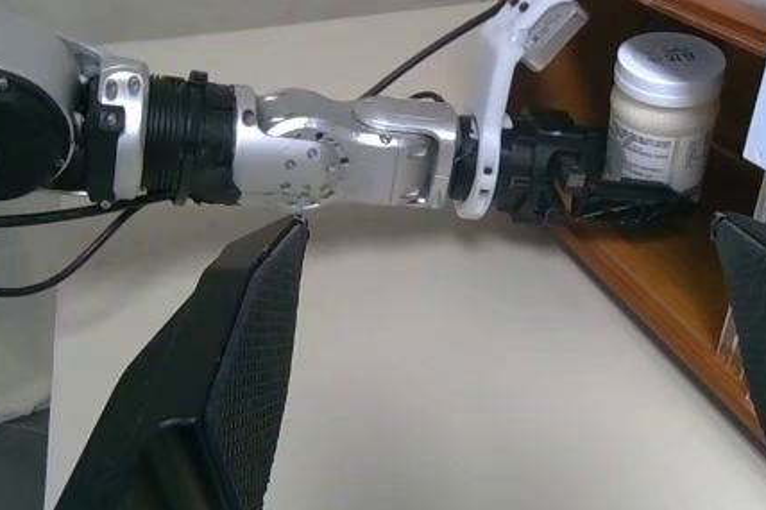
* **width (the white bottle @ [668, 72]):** 5.2 centimeters
